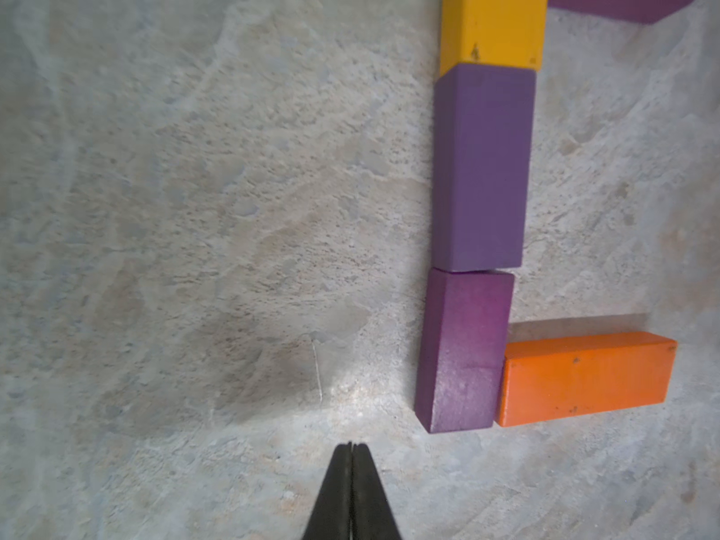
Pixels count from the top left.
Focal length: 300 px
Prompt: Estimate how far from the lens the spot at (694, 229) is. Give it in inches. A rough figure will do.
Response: 6

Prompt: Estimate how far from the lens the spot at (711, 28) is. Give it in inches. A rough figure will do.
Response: 5

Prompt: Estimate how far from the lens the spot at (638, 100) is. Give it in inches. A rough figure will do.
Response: 5

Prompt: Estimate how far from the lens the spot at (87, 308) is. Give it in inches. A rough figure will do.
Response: 4

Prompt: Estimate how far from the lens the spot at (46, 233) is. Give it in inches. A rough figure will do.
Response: 3

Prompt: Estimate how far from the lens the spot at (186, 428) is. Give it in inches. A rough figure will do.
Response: 4

